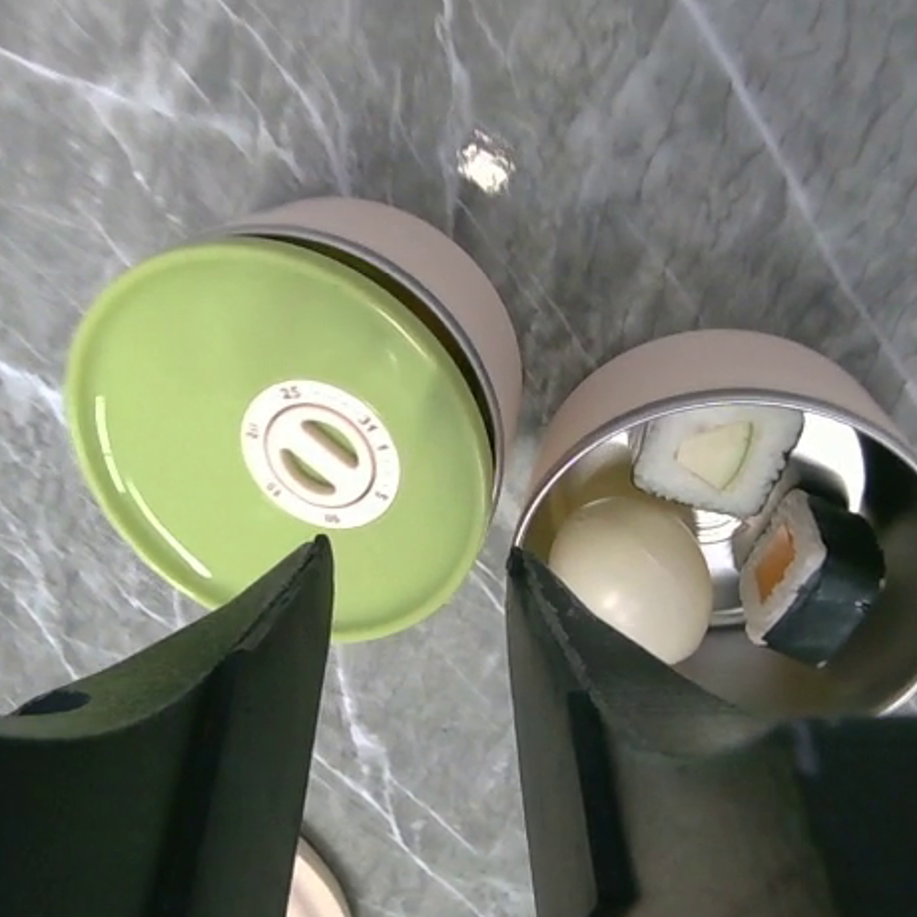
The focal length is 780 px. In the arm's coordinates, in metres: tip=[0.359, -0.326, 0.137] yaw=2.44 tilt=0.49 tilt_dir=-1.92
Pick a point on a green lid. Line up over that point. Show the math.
Green lid: pixel (284, 435)
Spot straight below the gripper: (463, 461)
Gap right in the picture ≈ -0.050 m
Gap up in the picture ≈ 0.001 m
Picture right, in the arm's axes = (cos(yaw), sin(yaw)) = (cos(2.44), sin(2.44)) = (-0.764, 0.645)
Picture up, in the arm's axes = (-sin(yaw), cos(yaw)) = (-0.645, -0.764)
Move = gap right × picture right + gap up × picture up = -0.050 × (-0.764, 0.645) + 0.001 × (-0.645, -0.764) = (0.038, -0.033) m
New position = tip + move = (0.359, -0.326) + (0.038, -0.033) = (0.397, -0.359) m
Length of the move = √(0.038² + (-0.033)²) = 0.050 m
Already lined up (within 0.02 m)? 0.050 ≥ 0.02, so no
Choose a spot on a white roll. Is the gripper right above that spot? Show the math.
White roll: pixel (722, 455)
Spot straight below the gripper: (463, 461)
Gap right in the picture ≈ 0.067 m
Gap up in the picture ≈ -0.010 m
Picture right, in the arm's axes = (cos(yaw), sin(yaw)) = (cos(2.44), sin(2.44)) = (-0.764, 0.645)
Picture up, in the arm's axes = (-sin(yaw), cos(yaw)) = (-0.645, -0.764)
Move = gap right × picture right + gap up × picture up = 0.067 × (-0.764, 0.645) + (-0.010) × (-0.645, -0.764) = (-0.045, 0.051) m
New position = tip + move = (0.359, -0.326) + (-0.045, 0.051) = (0.314, -0.275) m
Length of the move = √((-0.045)² + 0.051²) = 0.068 m
Lined up (within 0.02 m)? 0.068 ≥ 0.02, so no
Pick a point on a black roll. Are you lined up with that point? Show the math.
Black roll: pixel (812, 575)
Spot straight below the gripper: (463, 461)
Gap right in the picture ≈ 0.095 m
Gap up in the picture ≈ -0.038 m
Picture right, in the arm's axes = (cos(yaw), sin(yaw)) = (cos(2.44), sin(2.44)) = (-0.764, 0.645)
Picture up, in the arm's axes = (-sin(yaw), cos(yaw)) = (-0.645, -0.764)
Move = gap right × picture right + gap up × picture up = 0.095 × (-0.764, 0.645) + (-0.038) × (-0.645, -0.764) = (-0.048, 0.090) m
New position = tip + move = (0.359, -0.326) + (-0.048, 0.090) = (0.311, -0.236) m
Length of the move = √((-0.048)² + 0.090²) = 0.102 m
Lined up (within 0.02 m)? 0.102 ≥ 0.02, so no
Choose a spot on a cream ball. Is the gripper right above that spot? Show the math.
Cream ball: pixel (632, 569)
Spot straight below the gripper: (463, 461)
Gap right in the picture ≈ 0.045 m
Gap up in the picture ≈ -0.044 m
Picture right, in the arm's axes = (cos(yaw), sin(yaw)) = (cos(2.44), sin(2.44)) = (-0.764, 0.645)
Picture up, in the arm's axes = (-sin(yaw), cos(yaw)) = (-0.645, -0.764)
Move = gap right × picture right + gap up × picture up = 0.045 × (-0.764, 0.645) + (-0.044) × (-0.645, -0.764) = (-0.006, 0.063) m
New position = tip + move = (0.359, -0.326) + (-0.006, 0.063) = (0.353, -0.263) m
Length of the move = √((-0.006)² + 0.063²) = 0.063 m
Lined up (within 0.02 m)? 0.063 ≥ 0.02, so no
